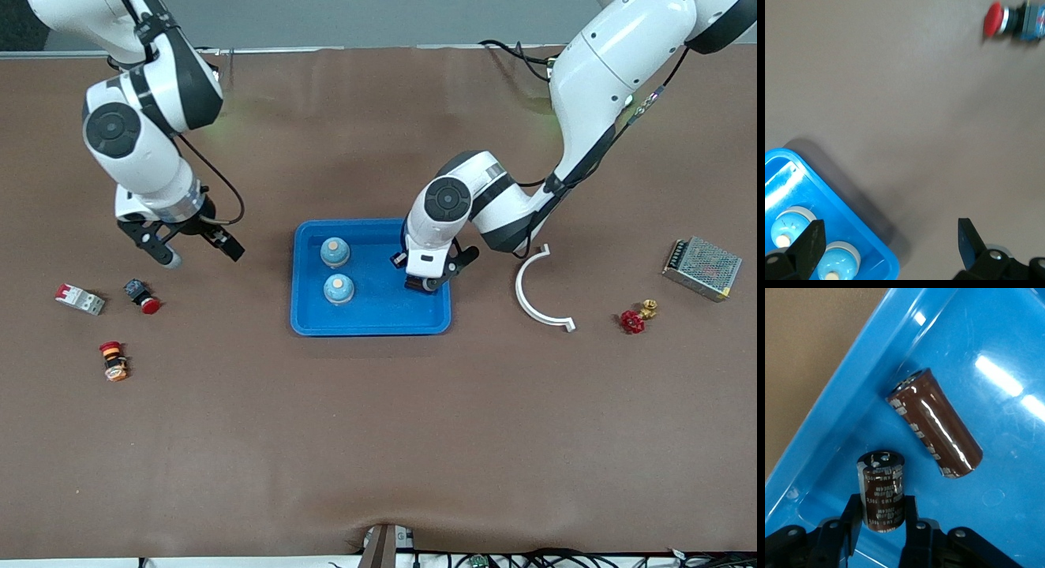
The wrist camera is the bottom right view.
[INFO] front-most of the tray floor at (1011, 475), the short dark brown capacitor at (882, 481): the short dark brown capacitor
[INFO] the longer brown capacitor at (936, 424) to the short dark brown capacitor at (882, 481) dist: 5 cm
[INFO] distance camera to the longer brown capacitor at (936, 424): 12 cm
